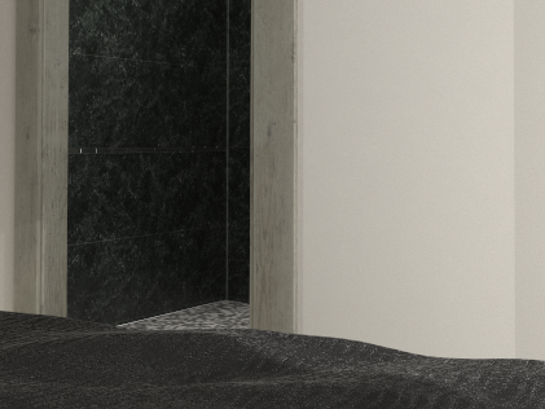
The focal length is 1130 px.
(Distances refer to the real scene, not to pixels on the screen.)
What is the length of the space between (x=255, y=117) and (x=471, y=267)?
93 centimetres

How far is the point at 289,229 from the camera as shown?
3894 mm

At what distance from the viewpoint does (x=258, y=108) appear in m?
3.96

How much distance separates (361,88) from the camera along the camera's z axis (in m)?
3.74

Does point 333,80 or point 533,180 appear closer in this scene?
point 533,180

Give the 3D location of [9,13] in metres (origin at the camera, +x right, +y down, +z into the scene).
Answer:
(-1.12, -0.81, 4.81)

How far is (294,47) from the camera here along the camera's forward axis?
3845 millimetres

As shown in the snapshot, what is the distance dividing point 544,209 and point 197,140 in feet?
14.7

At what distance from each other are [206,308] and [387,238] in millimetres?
4077

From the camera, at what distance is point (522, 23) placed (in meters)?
3.46

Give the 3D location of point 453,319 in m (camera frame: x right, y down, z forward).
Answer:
(0.58, 0.36, 3.63)

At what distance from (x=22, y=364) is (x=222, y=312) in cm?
572

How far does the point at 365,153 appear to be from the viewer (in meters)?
3.75

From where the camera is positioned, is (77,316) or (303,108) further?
(77,316)

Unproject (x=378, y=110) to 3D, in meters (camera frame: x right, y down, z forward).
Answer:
(0.35, -0.31, 3.71)

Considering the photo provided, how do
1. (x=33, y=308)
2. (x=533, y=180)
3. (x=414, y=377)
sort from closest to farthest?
(x=414, y=377) → (x=533, y=180) → (x=33, y=308)

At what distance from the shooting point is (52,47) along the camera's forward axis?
4.70 meters

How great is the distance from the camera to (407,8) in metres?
3.65

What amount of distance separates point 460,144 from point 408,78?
278 millimetres

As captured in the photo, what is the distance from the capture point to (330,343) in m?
1.95

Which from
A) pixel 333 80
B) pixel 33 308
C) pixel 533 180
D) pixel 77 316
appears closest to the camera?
pixel 533 180

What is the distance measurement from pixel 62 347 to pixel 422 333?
2.00 m

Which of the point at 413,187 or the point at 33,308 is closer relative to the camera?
the point at 413,187
